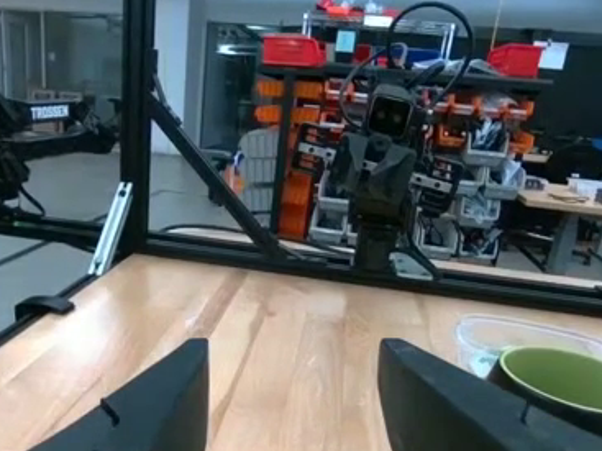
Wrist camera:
> By how much should the gripper move forward to bring its tips level with the mug located at [571, 386] (millimeters)?
198
> Does the end effector have to travel left to line up with the mug located at [571, 386]?
No.
